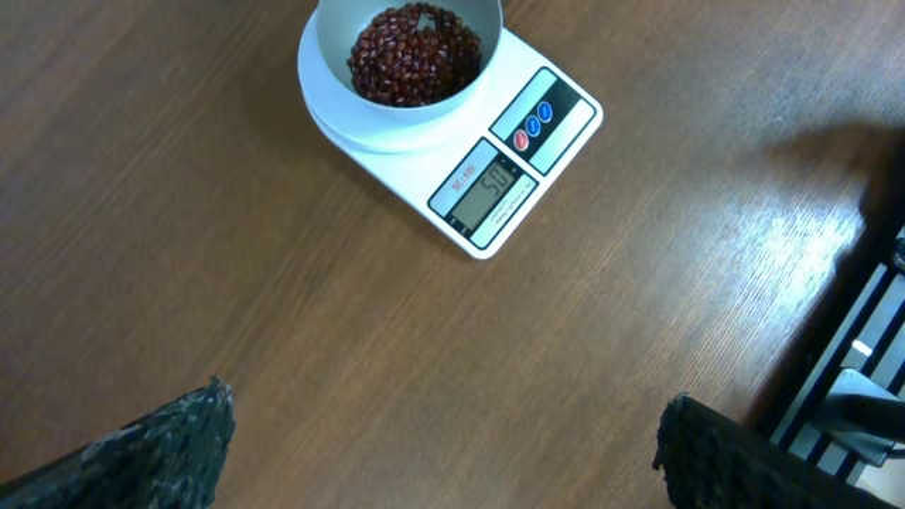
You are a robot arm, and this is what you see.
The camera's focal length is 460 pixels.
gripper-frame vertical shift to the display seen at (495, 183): 3.0 cm down.
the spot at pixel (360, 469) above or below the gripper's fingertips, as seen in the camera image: Below.
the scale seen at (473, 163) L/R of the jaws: Right.
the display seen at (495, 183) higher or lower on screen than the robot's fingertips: Higher.
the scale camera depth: 34.2 cm.
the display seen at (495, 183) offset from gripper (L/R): 3.2 cm to the right.
